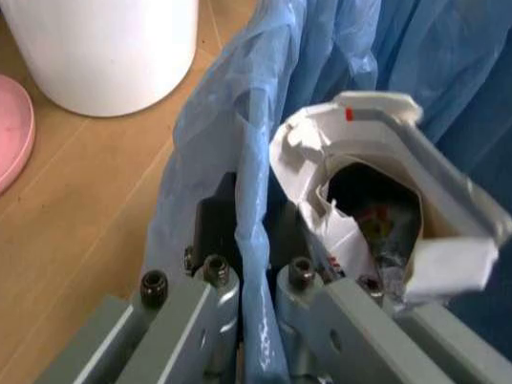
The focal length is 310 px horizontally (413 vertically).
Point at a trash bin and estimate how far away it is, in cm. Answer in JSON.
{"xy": [104, 29], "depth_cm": 45.1}
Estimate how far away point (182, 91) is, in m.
0.61
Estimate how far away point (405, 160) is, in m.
0.13
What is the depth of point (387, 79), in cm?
18.2
